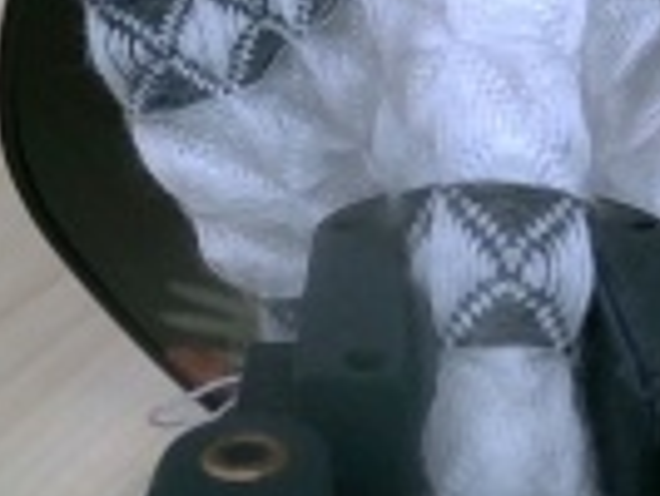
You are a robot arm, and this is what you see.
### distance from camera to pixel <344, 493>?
75 millimeters

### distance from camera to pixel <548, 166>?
85 millimeters

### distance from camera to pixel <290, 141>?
100 millimeters

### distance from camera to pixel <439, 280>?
84 millimeters

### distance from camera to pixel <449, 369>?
82 millimeters

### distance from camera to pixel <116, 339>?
288 millimeters

